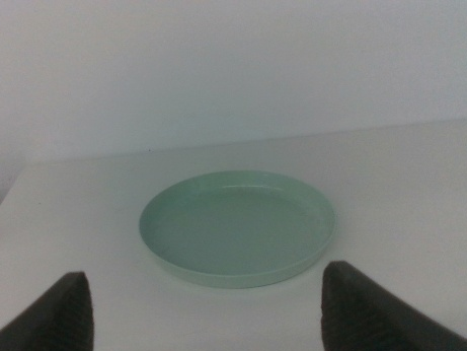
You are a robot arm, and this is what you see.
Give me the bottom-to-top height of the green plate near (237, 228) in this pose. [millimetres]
Its top is 18 mm up.
